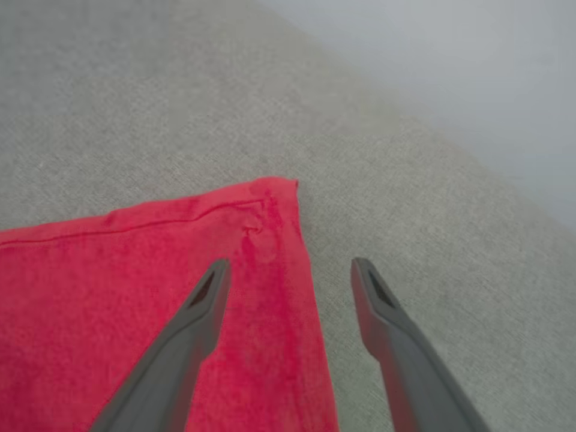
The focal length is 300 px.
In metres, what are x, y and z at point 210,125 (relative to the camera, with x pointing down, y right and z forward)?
(-0.064, -0.054, 0.208)

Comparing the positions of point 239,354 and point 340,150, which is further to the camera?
point 340,150

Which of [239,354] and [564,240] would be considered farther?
[564,240]

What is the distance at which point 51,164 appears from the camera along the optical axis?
18.9 cm

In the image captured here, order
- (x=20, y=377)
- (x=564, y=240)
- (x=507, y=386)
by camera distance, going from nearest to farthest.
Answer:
(x=20, y=377) → (x=507, y=386) → (x=564, y=240)

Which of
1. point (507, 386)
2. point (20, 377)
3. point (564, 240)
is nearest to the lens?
point (20, 377)

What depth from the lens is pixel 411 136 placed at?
0.762 ft

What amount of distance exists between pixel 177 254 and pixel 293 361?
0.092m

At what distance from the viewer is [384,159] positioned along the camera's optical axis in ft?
0.720

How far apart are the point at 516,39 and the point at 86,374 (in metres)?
0.417

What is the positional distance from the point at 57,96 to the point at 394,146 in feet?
0.819

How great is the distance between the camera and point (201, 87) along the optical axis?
21.8 cm

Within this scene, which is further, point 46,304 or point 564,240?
point 564,240

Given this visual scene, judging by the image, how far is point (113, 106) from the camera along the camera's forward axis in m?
0.206

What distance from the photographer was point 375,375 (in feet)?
0.558

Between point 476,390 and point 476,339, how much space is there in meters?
0.030

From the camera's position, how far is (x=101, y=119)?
20.2cm

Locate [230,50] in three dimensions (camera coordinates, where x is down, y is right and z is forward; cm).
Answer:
(-13.2, -4.6, 23.4)

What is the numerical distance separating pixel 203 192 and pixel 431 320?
0.542 ft

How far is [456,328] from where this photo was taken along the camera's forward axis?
0.187 m

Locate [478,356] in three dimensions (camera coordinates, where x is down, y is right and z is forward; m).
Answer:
(0.088, 0.119, 0.184)

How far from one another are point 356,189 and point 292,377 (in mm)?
125

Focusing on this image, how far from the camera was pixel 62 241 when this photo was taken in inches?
6.85
